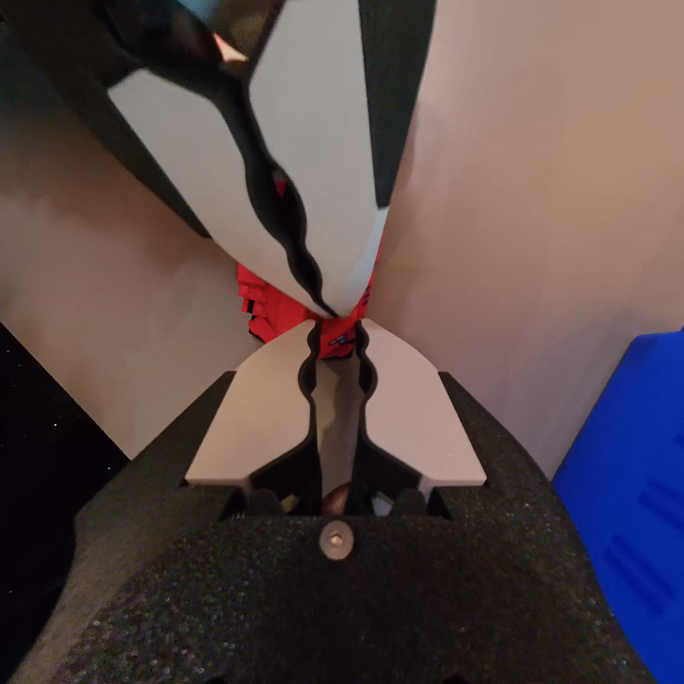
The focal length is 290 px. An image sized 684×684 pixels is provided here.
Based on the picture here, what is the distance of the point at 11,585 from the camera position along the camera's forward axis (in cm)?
21.9

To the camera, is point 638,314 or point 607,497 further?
point 638,314

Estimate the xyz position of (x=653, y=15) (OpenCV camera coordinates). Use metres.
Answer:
(0.147, -0.154, 0.136)

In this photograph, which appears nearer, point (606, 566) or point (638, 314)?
point (606, 566)

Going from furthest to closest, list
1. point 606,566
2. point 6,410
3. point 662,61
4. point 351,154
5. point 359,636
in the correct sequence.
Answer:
point 6,410 → point 662,61 → point 606,566 → point 351,154 → point 359,636

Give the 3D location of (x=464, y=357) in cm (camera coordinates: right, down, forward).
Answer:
(6.8, 0.9, 15.9)

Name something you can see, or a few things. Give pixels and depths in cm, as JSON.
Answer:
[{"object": "beige table", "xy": [518, 185], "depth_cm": 15.0}, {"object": "red lego model", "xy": [335, 338], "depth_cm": 14.5}]

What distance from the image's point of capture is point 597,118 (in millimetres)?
142

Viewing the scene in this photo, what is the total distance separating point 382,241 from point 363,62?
0.334ft

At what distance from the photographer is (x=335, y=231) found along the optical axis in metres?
0.087

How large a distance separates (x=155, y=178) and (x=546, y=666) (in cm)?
13.0

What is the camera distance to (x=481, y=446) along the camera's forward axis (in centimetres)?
7.1

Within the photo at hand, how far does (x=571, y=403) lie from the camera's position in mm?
150

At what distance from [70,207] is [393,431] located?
260 millimetres

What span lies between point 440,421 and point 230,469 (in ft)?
0.177

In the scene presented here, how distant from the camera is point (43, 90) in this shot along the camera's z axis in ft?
0.638

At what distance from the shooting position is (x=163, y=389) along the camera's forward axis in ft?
0.627

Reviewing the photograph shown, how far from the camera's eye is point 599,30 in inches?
5.50
